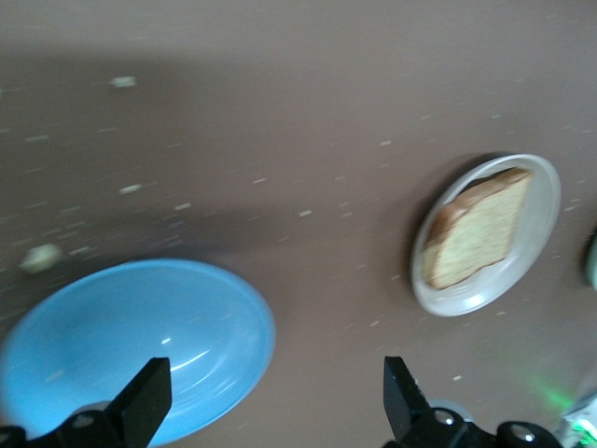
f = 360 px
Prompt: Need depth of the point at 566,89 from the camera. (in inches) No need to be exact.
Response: 15

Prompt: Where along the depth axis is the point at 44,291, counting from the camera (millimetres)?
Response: 259

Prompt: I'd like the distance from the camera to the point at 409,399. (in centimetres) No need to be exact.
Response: 11

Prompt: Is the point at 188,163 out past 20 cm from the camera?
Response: Yep

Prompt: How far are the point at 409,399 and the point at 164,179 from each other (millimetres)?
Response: 213

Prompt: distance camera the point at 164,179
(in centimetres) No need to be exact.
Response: 26

